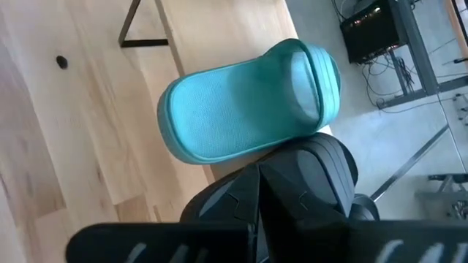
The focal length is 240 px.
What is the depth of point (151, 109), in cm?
35.0
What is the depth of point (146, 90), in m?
0.35
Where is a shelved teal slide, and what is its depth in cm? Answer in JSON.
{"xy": [236, 108], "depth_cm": 21.7}
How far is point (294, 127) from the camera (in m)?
0.24
